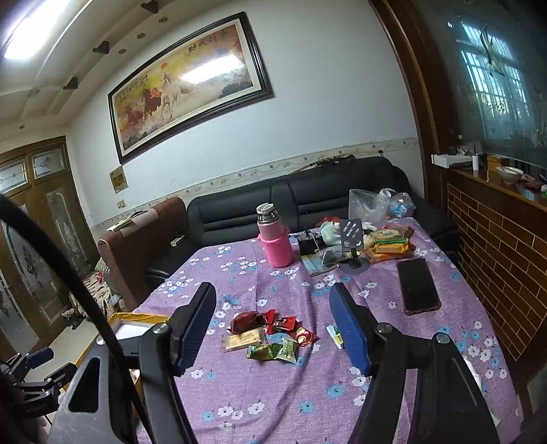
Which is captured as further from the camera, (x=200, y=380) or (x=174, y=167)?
(x=174, y=167)

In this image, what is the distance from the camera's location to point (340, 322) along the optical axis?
0.09m

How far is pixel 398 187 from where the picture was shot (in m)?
1.34

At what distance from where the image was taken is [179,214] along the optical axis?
187.7 centimetres

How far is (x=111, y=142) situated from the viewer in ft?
6.24

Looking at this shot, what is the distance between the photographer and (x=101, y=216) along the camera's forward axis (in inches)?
92.22

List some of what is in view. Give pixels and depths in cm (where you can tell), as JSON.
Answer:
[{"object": "black phone", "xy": [417, 287], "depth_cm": 34.3}, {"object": "small jelly cup", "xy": [336, 337]}, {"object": "pink bottle", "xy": [275, 242], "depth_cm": 56.8}]

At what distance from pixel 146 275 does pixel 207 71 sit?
1.79 metres

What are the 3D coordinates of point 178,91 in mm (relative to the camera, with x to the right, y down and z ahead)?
(-891, -1244, 1605)

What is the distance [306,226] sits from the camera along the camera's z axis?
4.741 ft

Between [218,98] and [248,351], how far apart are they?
1.86m

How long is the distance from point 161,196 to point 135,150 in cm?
62.0

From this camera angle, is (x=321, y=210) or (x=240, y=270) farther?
(x=321, y=210)

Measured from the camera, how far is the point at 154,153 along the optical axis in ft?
6.14

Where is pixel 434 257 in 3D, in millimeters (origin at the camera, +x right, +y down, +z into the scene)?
(375, 79, 392)

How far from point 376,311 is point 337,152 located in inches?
58.27

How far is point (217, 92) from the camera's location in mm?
1566
